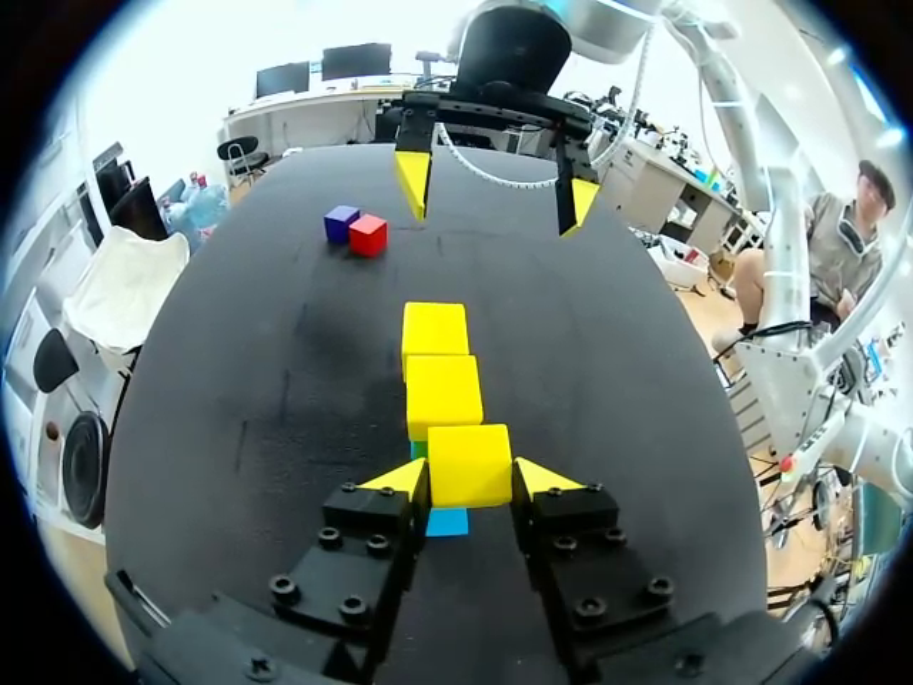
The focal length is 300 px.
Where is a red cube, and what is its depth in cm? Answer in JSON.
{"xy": [365, 231], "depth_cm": 27.5}
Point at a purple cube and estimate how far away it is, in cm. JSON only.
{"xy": [337, 221], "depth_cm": 28.3}
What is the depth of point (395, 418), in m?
0.204
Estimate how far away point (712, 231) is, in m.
1.705
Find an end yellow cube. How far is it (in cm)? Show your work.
Position in the image: (432, 324)
Edge pixels: (403, 341), (467, 341)
Size in the image = 467 - 403 = 64 px
Physical size ≈ 3.0 cm
Depth = focal length * physical size / size in the image = 300 * 3.0 / 64 = 14.1 cm
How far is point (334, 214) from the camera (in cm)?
28.5
